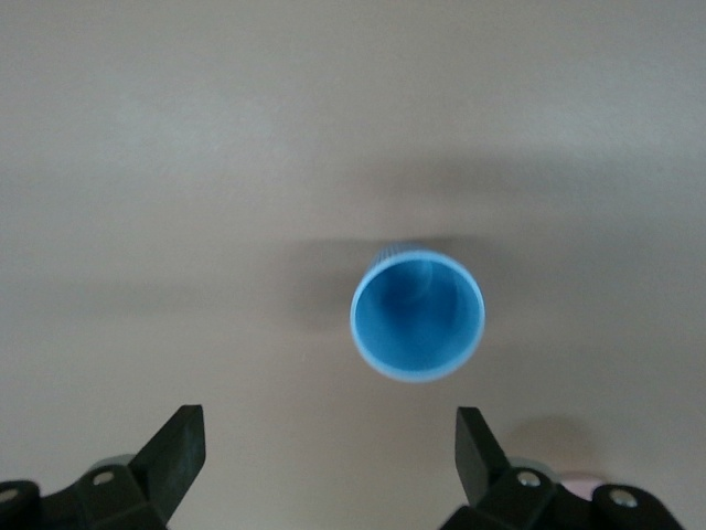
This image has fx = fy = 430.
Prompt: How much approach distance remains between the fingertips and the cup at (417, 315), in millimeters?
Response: 199

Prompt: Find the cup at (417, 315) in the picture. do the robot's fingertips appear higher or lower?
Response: lower

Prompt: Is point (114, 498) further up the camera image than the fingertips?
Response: no

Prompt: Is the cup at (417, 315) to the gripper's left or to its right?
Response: right

